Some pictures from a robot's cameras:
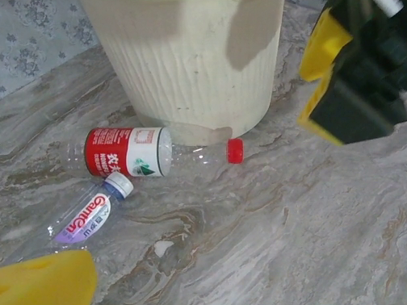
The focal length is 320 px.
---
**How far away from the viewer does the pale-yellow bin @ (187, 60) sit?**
roughly 333 millimetres

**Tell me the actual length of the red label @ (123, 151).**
roughly 102 millimetres

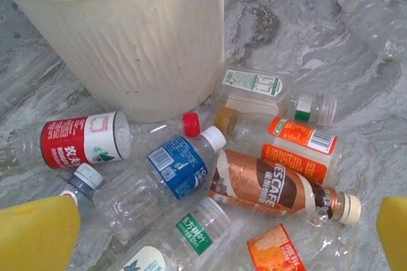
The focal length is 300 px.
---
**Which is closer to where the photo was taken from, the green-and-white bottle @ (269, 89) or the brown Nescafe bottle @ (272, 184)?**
the brown Nescafe bottle

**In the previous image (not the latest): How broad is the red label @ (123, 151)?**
roughly 60 millimetres

